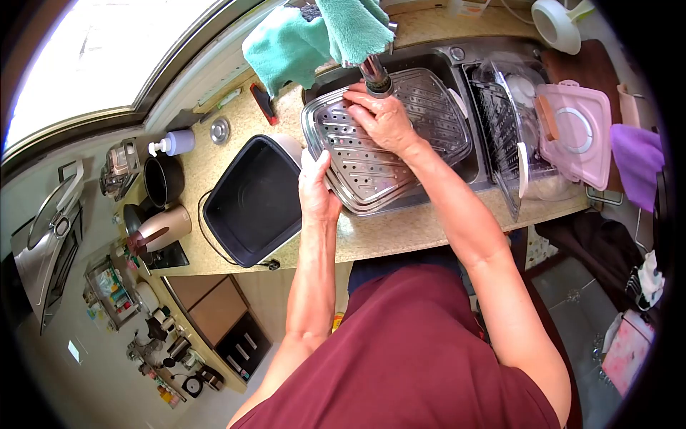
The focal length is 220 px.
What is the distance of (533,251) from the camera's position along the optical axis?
105.1cm

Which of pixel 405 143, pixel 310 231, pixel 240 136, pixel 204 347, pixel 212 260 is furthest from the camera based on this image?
pixel 204 347

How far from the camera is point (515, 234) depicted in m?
1.124

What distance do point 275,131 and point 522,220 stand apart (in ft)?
2.268

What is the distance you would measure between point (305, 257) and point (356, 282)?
331mm

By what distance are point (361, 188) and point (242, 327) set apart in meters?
2.172

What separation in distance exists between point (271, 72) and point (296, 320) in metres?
0.413

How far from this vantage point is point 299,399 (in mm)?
192

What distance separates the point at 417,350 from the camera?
0.215 m

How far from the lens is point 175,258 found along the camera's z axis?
1975 millimetres

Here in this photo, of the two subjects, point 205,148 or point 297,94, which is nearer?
point 297,94

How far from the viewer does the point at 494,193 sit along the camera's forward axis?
42.6 cm

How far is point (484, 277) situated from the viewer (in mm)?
262

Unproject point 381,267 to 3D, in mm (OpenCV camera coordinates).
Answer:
(138, 136, 635)

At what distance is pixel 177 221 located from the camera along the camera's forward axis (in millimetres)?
707

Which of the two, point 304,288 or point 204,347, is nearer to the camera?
point 304,288

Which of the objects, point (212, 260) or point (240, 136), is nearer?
point (240, 136)

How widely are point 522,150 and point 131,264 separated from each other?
2.332m

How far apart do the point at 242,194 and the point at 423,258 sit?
0.534 metres

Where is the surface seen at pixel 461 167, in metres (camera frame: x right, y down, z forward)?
(0.370, -0.158, 0.556)

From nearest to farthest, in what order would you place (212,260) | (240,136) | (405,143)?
(405,143), (240,136), (212,260)

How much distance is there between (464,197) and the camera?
11.23 inches

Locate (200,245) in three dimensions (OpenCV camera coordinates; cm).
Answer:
(-57.1, 10.0, 80.8)
